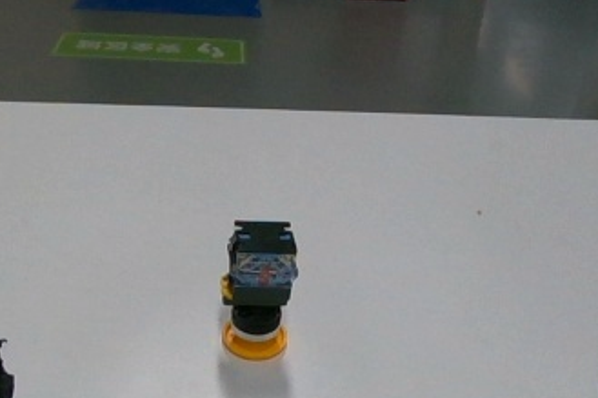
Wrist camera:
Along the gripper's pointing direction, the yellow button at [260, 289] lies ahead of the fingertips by 24.0 centimeters.
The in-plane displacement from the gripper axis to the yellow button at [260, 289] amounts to 0.7 centimeters right and 15.8 centimeters down.
